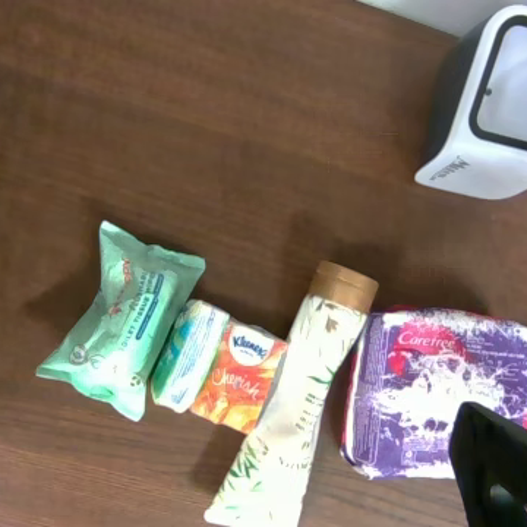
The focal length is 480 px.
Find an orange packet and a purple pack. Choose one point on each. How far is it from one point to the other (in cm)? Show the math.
Orange packet: pixel (233, 395), depth ~ 34.7 cm
Purple pack: pixel (441, 357), depth ~ 33.5 cm
Offset across the image ~ 15.0 cm
Depth offset = 34.7 - 33.5 = 1.2 cm
Straight-line distance = sqrt(offset across the image**2 + depth offset**2) = sqrt(15.0**2 + 1.2**2) = 15.0 cm
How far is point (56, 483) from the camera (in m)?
0.35
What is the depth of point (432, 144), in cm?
38.6
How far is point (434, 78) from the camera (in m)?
0.42
